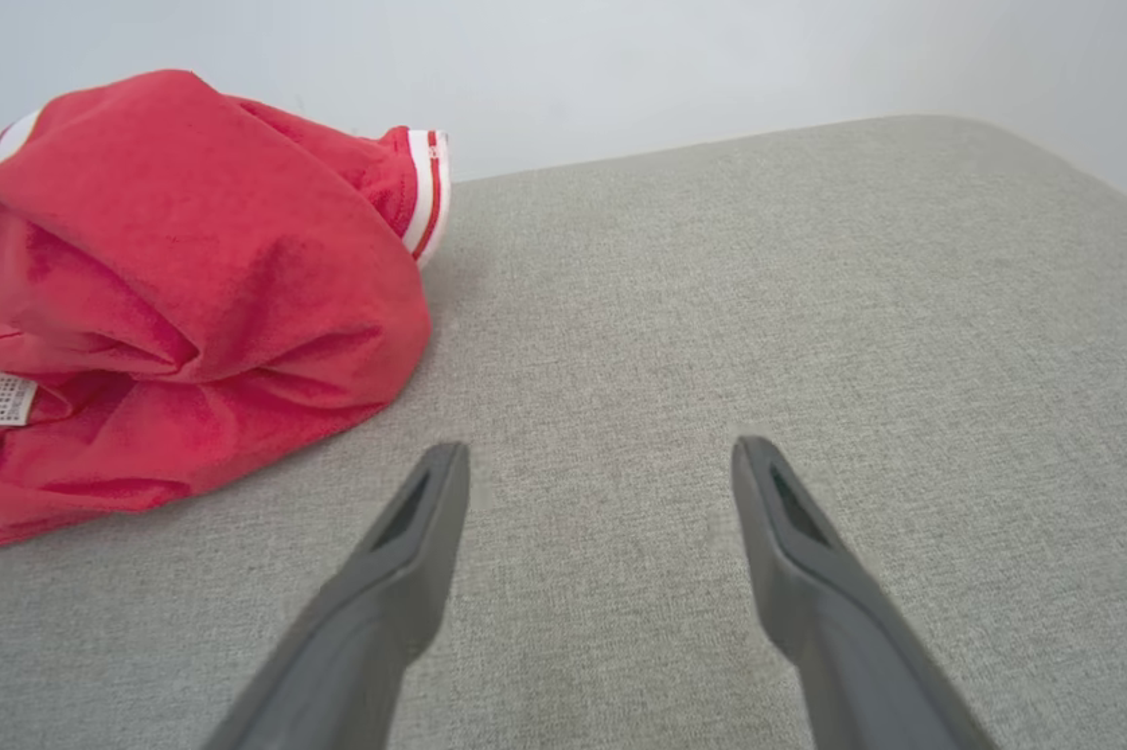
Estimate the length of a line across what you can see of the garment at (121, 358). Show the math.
Real size ≈ 13.9 cm
Endpoints: (57, 96), (157, 505)
Size in pixels = √((157 - 57)² + (505 - 96)²) = 421 px
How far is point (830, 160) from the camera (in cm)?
40.9
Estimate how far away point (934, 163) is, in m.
0.398
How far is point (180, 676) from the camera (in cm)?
19.6
